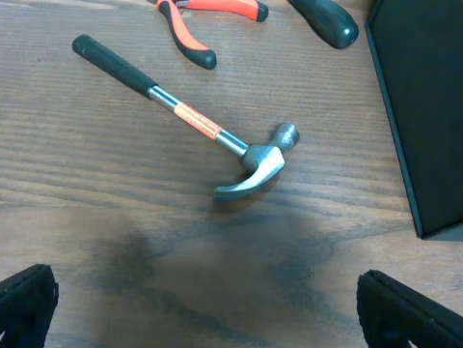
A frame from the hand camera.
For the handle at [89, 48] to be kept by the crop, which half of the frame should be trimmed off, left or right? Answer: right
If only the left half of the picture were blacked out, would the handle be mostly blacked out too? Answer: yes
